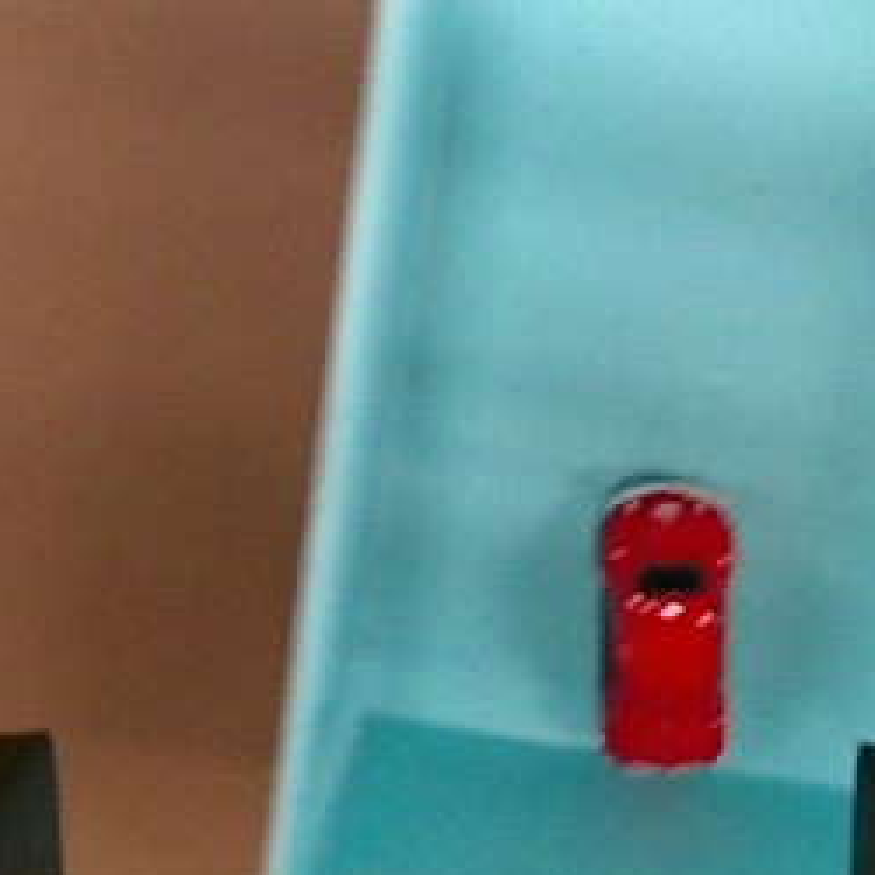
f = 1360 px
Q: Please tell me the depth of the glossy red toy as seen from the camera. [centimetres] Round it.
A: 46
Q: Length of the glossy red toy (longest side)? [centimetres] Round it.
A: 10
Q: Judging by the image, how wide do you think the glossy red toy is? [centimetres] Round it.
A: 4
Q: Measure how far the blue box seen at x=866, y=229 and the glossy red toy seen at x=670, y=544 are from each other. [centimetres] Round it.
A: 12
